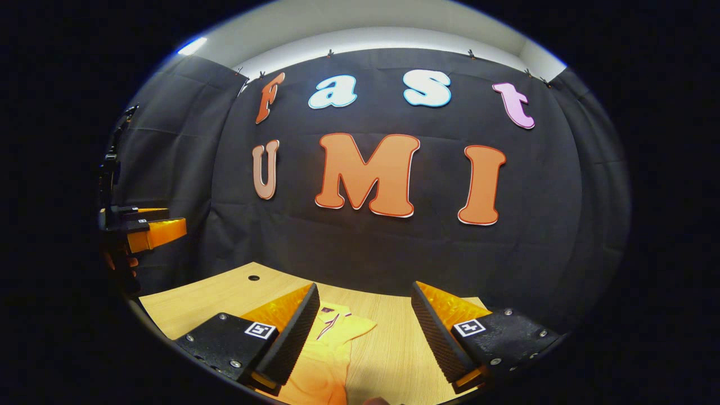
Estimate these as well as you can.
Operator: What's the depth of the spot at pixel (269,152) in this frame (cm)? Format: JSON
Robot: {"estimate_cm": 68.5}
Operator: If I drew a straight line from the spot at pixel (477,240) to the spot at pixel (334,138), how long would it be (cm)? Format: JSON
Robot: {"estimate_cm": 64.9}
Operator: What's the distance to the spot at pixel (477,240) from the camera position (cm)? Format: JSON
Robot: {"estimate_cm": 51.7}
Operator: Can you see whether the spot at pixel (284,106) or the spot at pixel (515,201) is farther from the camera? Format: JSON
Robot: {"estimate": "spot at pixel (284,106)"}
Operator: What's the distance to the spot at pixel (293,161) from the camera position (cm)? Format: JSON
Robot: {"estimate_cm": 66.0}
Operator: Tell me if the spot at pixel (420,103) is beyond 30cm from the camera. Format: JSON
Robot: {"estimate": true}
Operator: Distance of the spot at pixel (334,138) from the lens (cm)? Format: JSON
Robot: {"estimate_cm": 59.7}
